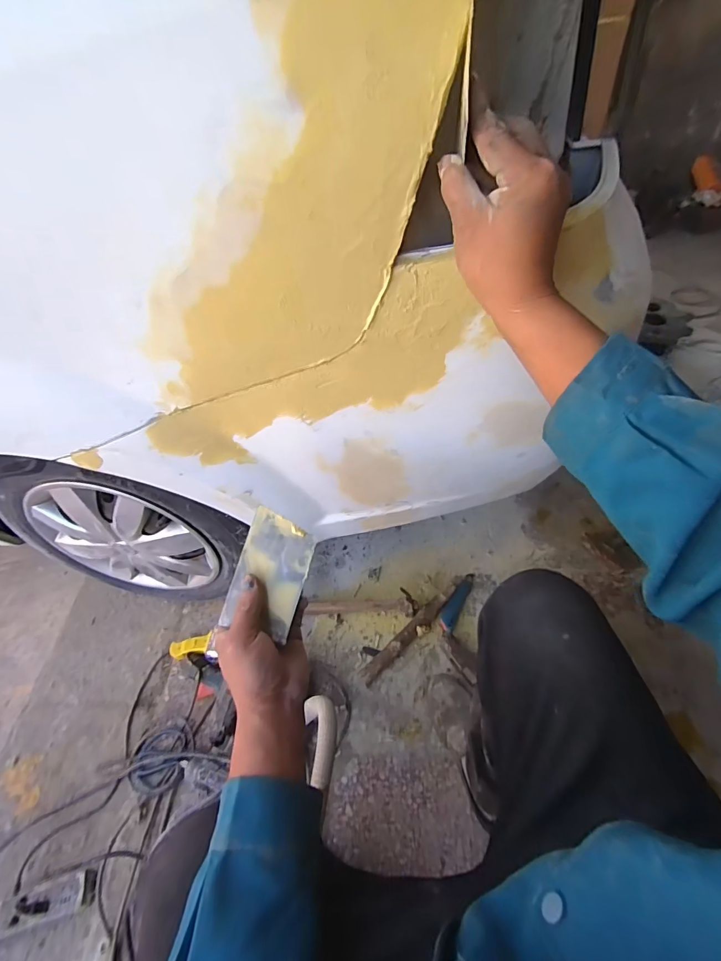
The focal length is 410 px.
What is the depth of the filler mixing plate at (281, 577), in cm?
44.1
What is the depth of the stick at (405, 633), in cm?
95.4
